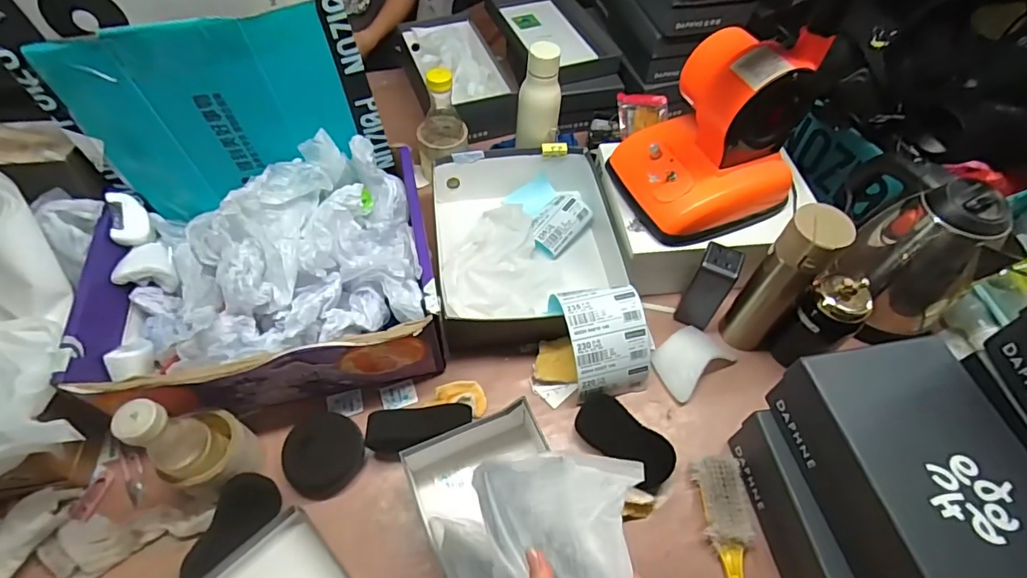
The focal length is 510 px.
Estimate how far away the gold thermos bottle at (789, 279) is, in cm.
64.4
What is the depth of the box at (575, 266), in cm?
79.1
